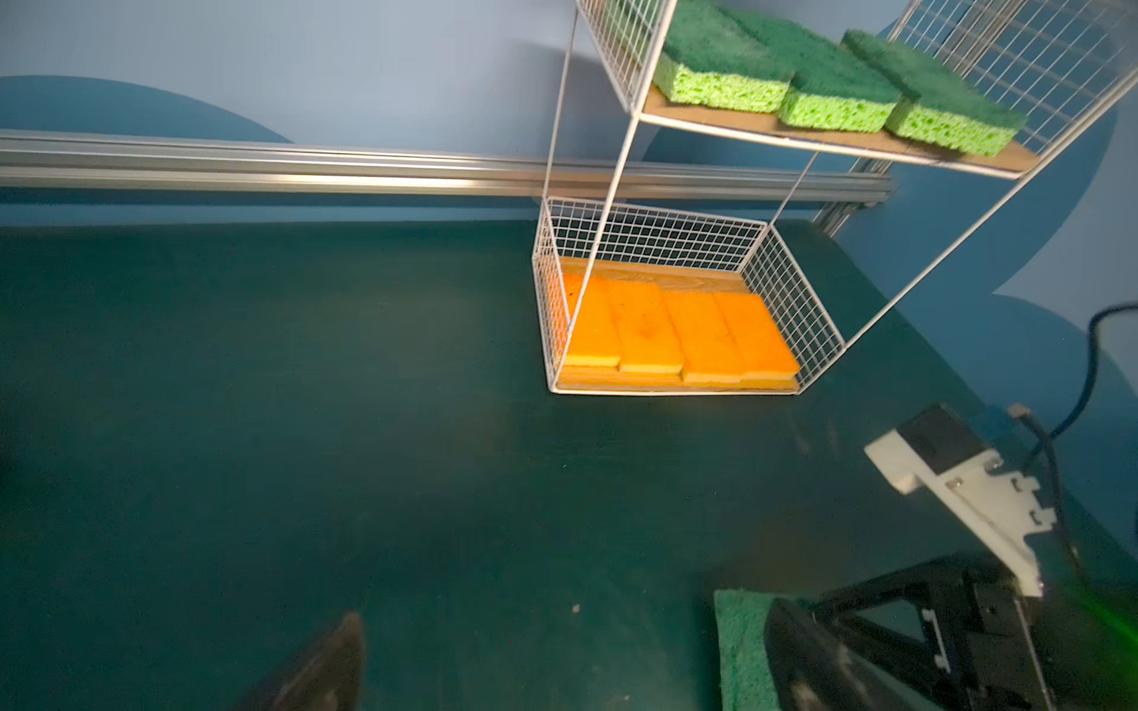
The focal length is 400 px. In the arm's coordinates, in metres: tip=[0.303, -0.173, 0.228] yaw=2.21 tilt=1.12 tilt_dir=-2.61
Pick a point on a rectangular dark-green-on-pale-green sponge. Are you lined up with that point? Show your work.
Rectangular dark-green-on-pale-green sponge: pixel (741, 608)
Spot straight below the gripper: (490, 655)
Gap right in the picture ≈ 0.182 m
Gap up in the picture ≈ 0.028 m
Picture right, in the arm's axes = (cos(yaw), sin(yaw)) = (cos(2.21), sin(2.21)) = (-0.597, 0.803)
Picture up, in the arm's axes = (-sin(yaw), cos(yaw)) = (-0.803, -0.597)
Move = gap right × picture right + gap up × picture up = 0.182 × (-0.597, 0.803) + 0.028 × (-0.803, -0.597) = (-0.131, 0.129) m
Goal = tip + move = (0.303, -0.173) + (-0.131, 0.129) = (0.172, -0.044) m
Length of the move = √((-0.131)² + 0.129²) = 0.184 m
Lined up (within 0.02 m)? 0.184 ≥ 0.02, so no
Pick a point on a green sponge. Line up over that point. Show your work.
Green sponge: pixel (946, 114)
Spot straight below the gripper: (490, 655)
Gap right in the picture ≈ 0.208 m
Gap up in the picture ≈ 0.228 m
Picture right, in the arm's axes = (cos(yaw), sin(yaw)) = (cos(2.21), sin(2.21)) = (-0.597, 0.803)
Picture up, in the arm's axes = (-sin(yaw), cos(yaw)) = (-0.803, -0.597)
Move = gap right × picture right + gap up × picture up = 0.208 × (-0.597, 0.803) + 0.228 × (-0.803, -0.597) = (-0.307, 0.031) m
Goal = tip + move = (0.303, -0.173) + (-0.307, 0.031) = (-0.004, -0.142) m
Length of the move = √((-0.307)² + 0.031²) = 0.309 m
Lined up before the move (within 0.02 m)? 0.309 ≥ 0.02, so no
